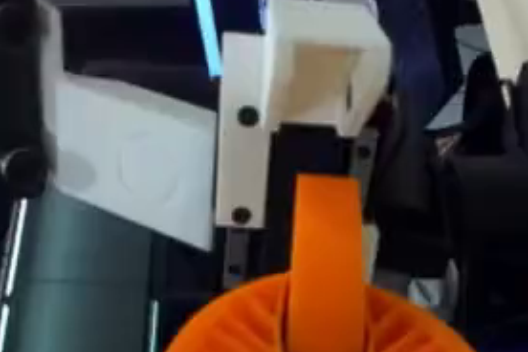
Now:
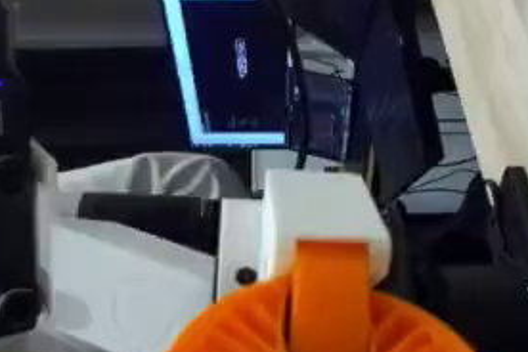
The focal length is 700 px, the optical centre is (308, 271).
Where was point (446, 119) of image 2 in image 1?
[469, 47]
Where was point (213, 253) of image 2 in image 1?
[214, 108]
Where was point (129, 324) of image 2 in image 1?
[129, 182]
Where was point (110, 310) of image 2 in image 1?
[110, 169]
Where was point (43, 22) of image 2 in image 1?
out of view
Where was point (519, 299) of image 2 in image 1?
out of view
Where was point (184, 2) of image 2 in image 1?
out of view
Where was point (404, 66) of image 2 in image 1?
out of view
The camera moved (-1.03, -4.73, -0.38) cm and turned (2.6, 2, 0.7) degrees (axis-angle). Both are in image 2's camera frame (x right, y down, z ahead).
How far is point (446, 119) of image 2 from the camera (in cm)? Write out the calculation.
In image 1: (469, 47)
Lens distortion: small
Corrected for the turn = (469, 47) rotated by (-2.6, -2, -0.7) degrees = (439, 81)
Shift in y = 81 − 119 = -38 px
Pixels from centre = 81 − 271 = -190 px
Depth = (focal length × move down − pixels from centre × move ahead) ÷ shift = (700 × (-4.73) − (-190) × (-0.38)) ÷ (-38) = (-3311 − 72.2) ÷ (-38) = -3383.2 ÷ (-38) = 89.0 cm
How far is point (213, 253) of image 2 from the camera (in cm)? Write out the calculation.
In image 1: (214, 108)
Lens distortion: small
Corrected for the turn = (214, 108) rotated by (-2.6, -2, -0.7) degrees = (188, 142)
Shift in y = 142 − 253 = -111 px
Pixels from centre = 142 − 271 = -129 px
Depth = (focal length × move down − pixels from centre × move ahead) ÷ shift = (700 × (-4.73) − (-129) × (-0.38)) ÷ (-111) = (-3311 − 49.02) ÷ (-111) = -3360.02 ÷ (-111) = 30.3 cm
